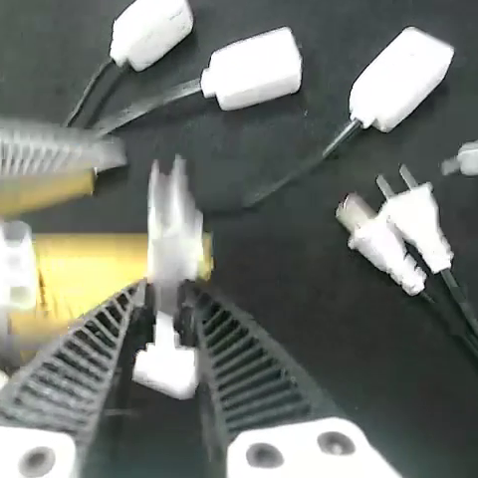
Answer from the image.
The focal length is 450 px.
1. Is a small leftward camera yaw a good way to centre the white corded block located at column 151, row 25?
Yes
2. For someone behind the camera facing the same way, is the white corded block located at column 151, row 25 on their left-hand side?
Yes
